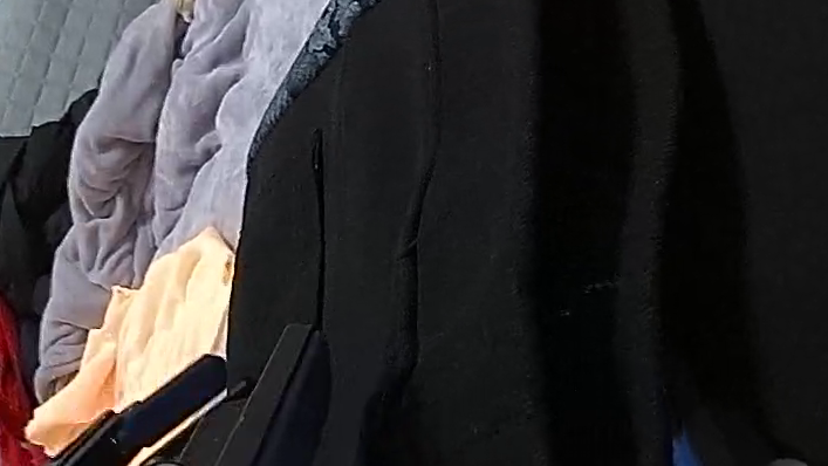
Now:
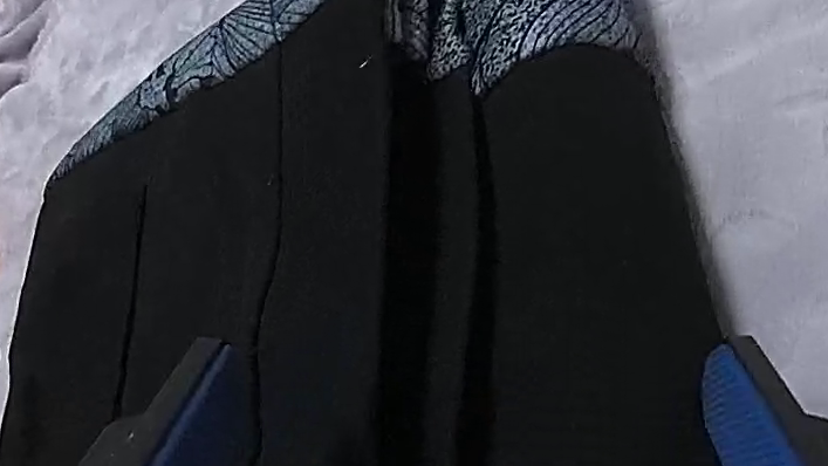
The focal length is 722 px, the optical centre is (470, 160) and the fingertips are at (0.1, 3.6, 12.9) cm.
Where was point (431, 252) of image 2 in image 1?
[637, 114]
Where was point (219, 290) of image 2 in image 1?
[393, 208]
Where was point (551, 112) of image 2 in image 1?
out of view
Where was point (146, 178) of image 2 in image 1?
[320, 123]
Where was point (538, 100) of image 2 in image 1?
out of view
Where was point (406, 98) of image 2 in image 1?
out of view
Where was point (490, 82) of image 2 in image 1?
out of view
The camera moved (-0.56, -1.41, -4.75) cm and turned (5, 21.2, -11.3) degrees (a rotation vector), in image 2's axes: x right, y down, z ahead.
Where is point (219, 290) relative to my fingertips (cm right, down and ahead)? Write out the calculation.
Match in image 1: (393, 208)
Lens distortion: too large to triangulate
Depth ≈ 19.6 cm
Right of the camera ≈ -7.2 cm
Down from the camera ≈ 3.7 cm
Offset = (right, down, depth) - fingertips = (-7.2, 3.7, 19.6) - (0.1, 3.6, 12.9) = (-7.3, 0.1, 6.7) cm
Is that point where the fingertips would close? no
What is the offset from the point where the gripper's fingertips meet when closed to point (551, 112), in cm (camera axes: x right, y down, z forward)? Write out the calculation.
Match in image 1: out of view, so can't triangulate
Depth ≈ 17.7 cm
Right of the camera = (x - centre x) * depth / focal length = (551 - 470) * 17.7 / 722 = 2.0 cm
Down from the camera = (y - centre y) * depth / focal length = (112 - 160) * 17.7 / 722 = -1.2 cm
Offset = (right, down, depth) - fingertips = (2.0, -1.2, 17.7) - (0.1, 3.6, 12.9) = (1.9, -4.8, 4.8) cm
Is that point where the fingertips would close? no
